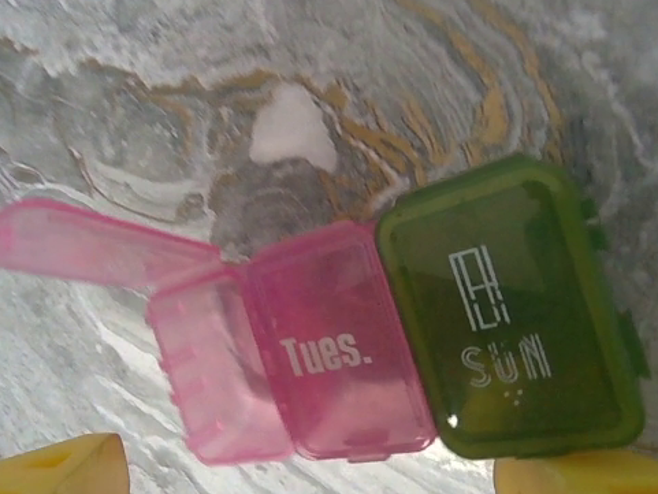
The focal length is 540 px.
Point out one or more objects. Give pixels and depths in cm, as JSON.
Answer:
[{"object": "marble table", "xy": [73, 89], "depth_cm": 14.4}]

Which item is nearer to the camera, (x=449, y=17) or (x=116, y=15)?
(x=449, y=17)

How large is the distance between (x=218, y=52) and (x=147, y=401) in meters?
0.10

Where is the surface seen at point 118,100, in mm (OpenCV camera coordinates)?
(-55, -38, 137)

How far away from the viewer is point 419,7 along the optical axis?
100 mm

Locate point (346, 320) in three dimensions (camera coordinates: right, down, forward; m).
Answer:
(0.003, 0.012, 0.088)

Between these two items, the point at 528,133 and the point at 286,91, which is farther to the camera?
the point at 286,91

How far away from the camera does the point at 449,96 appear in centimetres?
10.0

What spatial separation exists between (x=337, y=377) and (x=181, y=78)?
81 mm

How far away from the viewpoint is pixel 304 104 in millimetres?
113

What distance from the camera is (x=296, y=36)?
111 millimetres

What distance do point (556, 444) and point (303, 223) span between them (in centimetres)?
6.5

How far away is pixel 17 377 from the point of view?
17.6 cm

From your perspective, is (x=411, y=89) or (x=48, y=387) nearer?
(x=411, y=89)

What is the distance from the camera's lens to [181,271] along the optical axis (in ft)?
0.43

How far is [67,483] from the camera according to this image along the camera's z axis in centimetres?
7.1

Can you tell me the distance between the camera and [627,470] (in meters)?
0.07

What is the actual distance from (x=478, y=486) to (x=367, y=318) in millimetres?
49
